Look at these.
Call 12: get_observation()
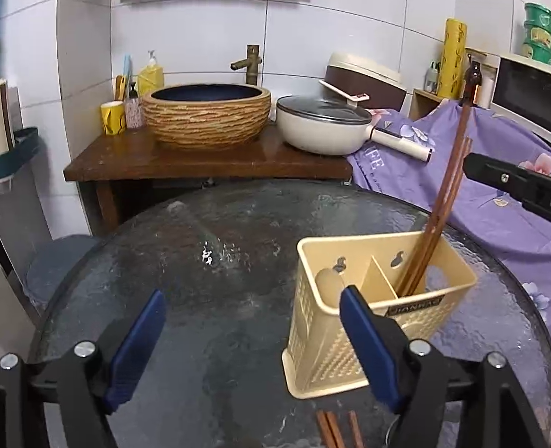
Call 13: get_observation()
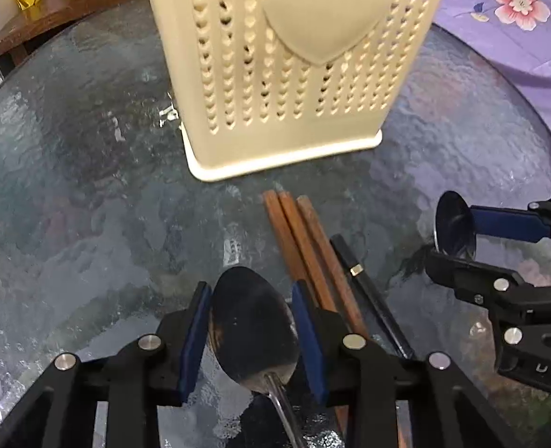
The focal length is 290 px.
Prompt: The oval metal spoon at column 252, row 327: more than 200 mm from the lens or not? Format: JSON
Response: {"result": false}

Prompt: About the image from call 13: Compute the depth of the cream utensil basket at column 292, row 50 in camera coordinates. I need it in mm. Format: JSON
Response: {"result_mm": 105}

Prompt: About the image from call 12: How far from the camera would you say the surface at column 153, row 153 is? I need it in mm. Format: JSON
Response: {"result_mm": 736}

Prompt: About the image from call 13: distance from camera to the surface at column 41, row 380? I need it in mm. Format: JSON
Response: {"result_mm": 50}

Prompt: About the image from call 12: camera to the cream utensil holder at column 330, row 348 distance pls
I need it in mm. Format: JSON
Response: {"result_mm": 200}

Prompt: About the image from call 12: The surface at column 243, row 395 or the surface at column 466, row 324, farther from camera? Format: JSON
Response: {"result": "surface at column 466, row 324"}

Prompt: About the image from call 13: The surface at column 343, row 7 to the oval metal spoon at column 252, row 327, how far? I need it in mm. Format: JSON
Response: {"result_mm": 140}

